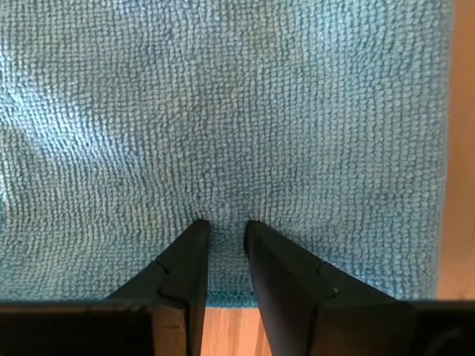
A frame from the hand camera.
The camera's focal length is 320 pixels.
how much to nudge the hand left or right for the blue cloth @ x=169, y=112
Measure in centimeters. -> 2.1 centimeters left
